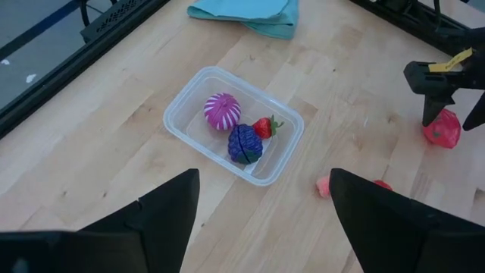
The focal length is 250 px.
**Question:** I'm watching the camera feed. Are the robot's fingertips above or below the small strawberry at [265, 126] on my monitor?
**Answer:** Below

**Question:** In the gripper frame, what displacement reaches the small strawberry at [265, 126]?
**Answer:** 2.0 centimeters right / 5.1 centimeters down / 24.9 centimeters forward

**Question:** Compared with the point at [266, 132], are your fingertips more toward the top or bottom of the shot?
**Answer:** Bottom

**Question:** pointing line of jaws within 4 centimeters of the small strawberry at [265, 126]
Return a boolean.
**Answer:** False

